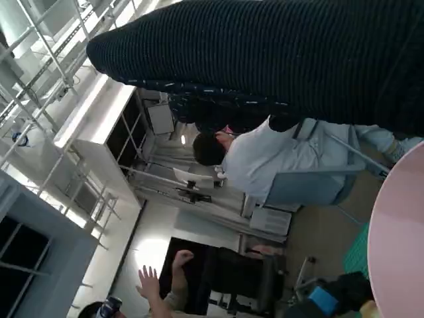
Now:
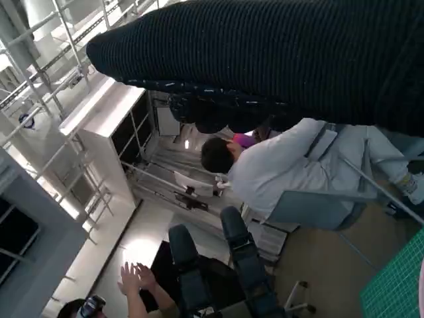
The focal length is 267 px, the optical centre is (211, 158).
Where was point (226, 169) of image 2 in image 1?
[219, 159]
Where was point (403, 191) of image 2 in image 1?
[392, 158]
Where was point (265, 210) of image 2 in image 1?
[261, 194]
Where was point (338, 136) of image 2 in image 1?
hidden
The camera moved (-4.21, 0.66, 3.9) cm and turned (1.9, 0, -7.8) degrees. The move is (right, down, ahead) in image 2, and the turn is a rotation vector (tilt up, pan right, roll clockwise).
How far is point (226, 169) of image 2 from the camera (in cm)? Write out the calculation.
In image 1: (219, 159)
Lens distortion: small
With the camera's turn undone = (219, 159) rotated by (-1.9, 0, 7.8) degrees = (218, 169)
Disparity in x = 218 - 226 = -8 px, too small to triangulate
Depth by eye ~ 150.2 cm
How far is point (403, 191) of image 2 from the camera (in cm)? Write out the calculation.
In image 1: (392, 158)
Lens distortion: small
With the camera's turn undone = (392, 158) rotated by (-1.9, 0, 7.8) degrees = (390, 191)
Disparity in x = 390 - 403 = -13 px
Pixels from centre = 390 - 211 = 179 px
Depth = (focal length * move right - pixels from centre * move ahead) / disparity = (267 * (-4.21) - 179 * 3.9) / (-13) = (-1124.07 - 698.1) / (-13) = -1822.17 / (-13) = 140.2 cm
